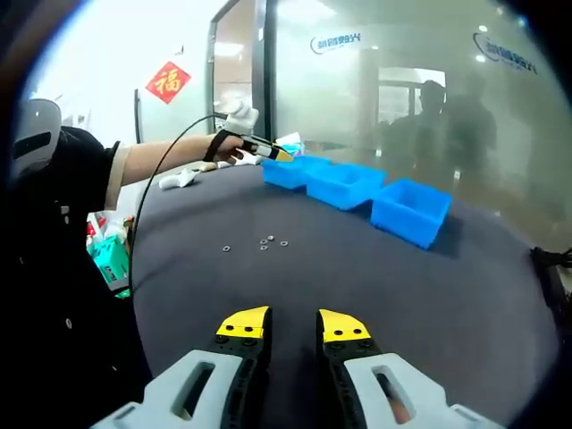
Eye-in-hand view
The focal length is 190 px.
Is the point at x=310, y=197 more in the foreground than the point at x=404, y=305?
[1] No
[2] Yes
[1] No
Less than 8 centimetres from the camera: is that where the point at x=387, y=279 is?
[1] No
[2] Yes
[1] No
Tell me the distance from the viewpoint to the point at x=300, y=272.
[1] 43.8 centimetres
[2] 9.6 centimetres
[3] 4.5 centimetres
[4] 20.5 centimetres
[4] 20.5 centimetres
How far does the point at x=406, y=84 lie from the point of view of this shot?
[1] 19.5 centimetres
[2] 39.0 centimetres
[2] 39.0 centimetres
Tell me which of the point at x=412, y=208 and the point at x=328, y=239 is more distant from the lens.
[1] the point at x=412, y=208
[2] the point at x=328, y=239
[1] the point at x=412, y=208
